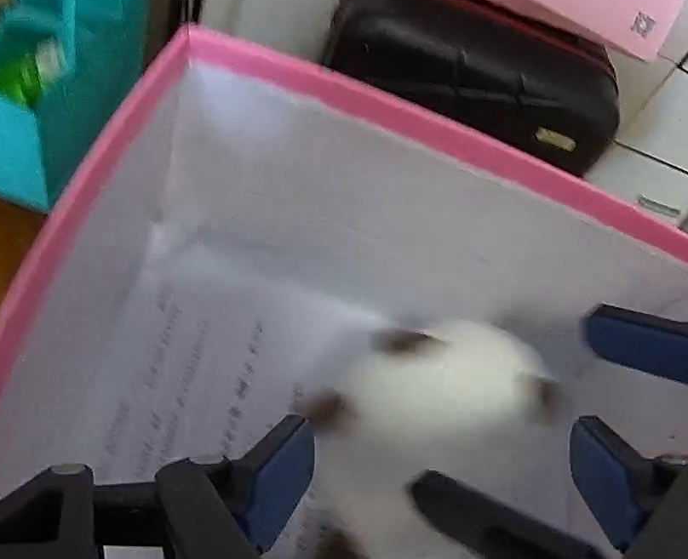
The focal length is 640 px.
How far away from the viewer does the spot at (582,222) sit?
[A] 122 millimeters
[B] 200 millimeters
B
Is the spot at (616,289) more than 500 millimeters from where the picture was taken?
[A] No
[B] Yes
A
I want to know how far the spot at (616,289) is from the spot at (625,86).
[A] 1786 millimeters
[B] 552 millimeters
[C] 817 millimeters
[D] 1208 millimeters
C
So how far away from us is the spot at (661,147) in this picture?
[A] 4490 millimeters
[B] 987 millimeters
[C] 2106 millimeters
B
